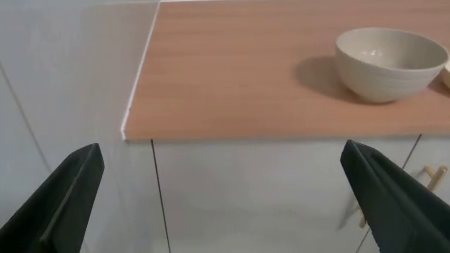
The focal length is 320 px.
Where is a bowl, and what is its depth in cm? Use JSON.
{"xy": [393, 73], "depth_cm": 40.5}
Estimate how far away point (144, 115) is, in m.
0.442
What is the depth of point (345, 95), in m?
0.489
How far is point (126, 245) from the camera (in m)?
0.450
